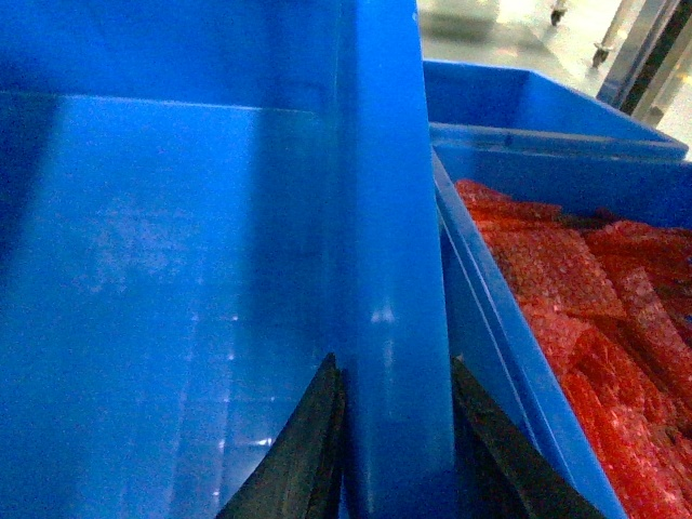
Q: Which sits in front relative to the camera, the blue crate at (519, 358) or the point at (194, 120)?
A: The closer one is the blue crate at (519, 358).
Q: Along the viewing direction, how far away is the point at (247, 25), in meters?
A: Looks like 0.230 m.
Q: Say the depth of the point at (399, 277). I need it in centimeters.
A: I'd say 8.3 cm.
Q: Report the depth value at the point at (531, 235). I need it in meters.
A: Roughly 0.444 m.
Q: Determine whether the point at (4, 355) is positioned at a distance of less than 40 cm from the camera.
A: Yes
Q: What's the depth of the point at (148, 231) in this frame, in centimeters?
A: About 24.8 cm from the camera.
